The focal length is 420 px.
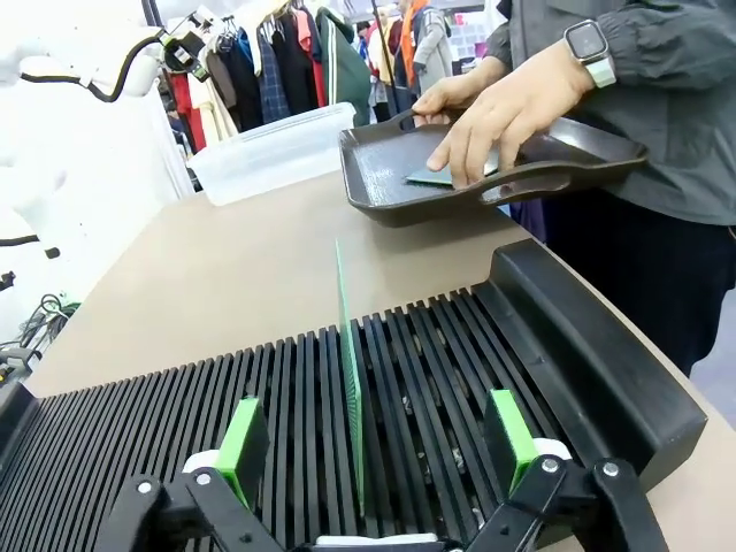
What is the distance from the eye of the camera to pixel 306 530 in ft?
0.52

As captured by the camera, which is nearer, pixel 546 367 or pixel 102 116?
pixel 546 367

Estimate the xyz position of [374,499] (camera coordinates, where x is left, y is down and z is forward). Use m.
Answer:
(-0.002, 0.093, 0.166)

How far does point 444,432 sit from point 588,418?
70 millimetres

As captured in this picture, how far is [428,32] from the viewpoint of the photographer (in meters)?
2.74

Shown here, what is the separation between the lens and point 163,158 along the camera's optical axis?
1.91 metres

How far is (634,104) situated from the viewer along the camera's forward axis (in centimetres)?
33.5

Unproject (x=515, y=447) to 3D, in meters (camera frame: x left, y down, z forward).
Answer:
(-0.044, 0.049, 0.114)

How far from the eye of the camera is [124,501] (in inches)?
3.36

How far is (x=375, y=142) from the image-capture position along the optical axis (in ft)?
2.06

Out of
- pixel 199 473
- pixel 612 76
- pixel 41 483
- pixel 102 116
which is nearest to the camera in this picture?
pixel 199 473

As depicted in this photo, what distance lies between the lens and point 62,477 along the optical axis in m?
0.20

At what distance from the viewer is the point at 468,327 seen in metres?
0.25

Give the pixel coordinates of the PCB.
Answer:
(347, 381)

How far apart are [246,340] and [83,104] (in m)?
1.95

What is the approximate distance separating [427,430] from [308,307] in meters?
0.17

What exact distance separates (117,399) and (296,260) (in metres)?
0.23
